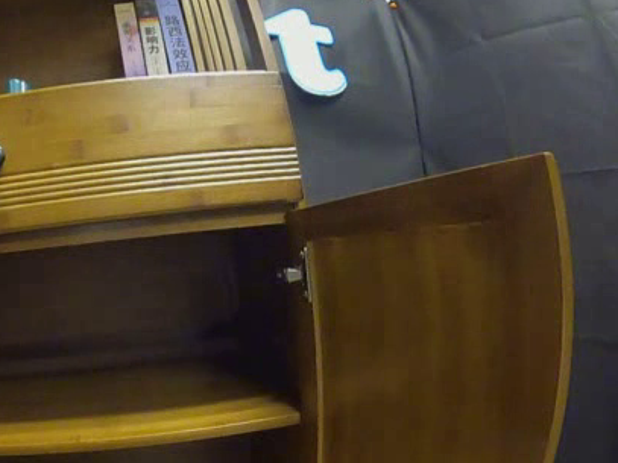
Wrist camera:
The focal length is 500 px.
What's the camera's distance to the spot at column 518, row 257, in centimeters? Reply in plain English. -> Along the camera's viewing axis, the spot at column 518, row 257 is 24.7 cm out.
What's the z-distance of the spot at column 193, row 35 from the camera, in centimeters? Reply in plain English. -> From where the picture was taken, the spot at column 193, row 35 is about 73.7 cm away.
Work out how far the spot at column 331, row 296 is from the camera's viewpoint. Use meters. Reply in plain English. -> The estimated depth of the spot at column 331, row 296 from the camera is 0.427 m.
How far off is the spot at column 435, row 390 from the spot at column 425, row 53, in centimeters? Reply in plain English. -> Taking depth into account, the spot at column 425, row 53 and the spot at column 435, row 390 are 119.0 cm apart.
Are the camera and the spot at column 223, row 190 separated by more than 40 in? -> nope
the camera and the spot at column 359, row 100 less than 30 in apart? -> nope
